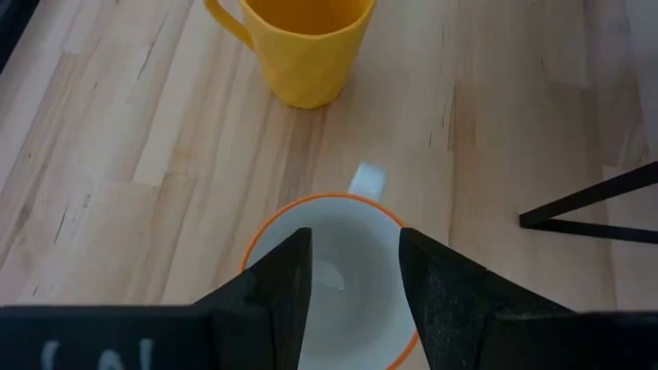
Direction to move the gripper sideways, toward the yellow-patterned mug at <304, 39>: left.
Considering only the image's vertical axis, the way the handle at <224, 19> lies from the orange lip at <306, 199> is up.
Pushing the orange-rimmed mug at <360, 334> to the handle at <224, 19> moves it, in depth from the camera, farther
The handle at <224, 19> is out of line with the gripper, and to fix that it must be moved in the image to the right.
The sideways direction that takes the gripper away from the orange lip at <306, 199> is right.
Toward the orange-rimmed mug at <360, 334>, the orange lip at <306, 199> must move in the image in this vertical direction: down.
Camera depth of the orange lip at <306, 199> relative to the handle at <224, 19>: closer.
Vertical direction of the yellow-patterned mug at <304, 39> from the orange lip at <306, 199> in the frame: up
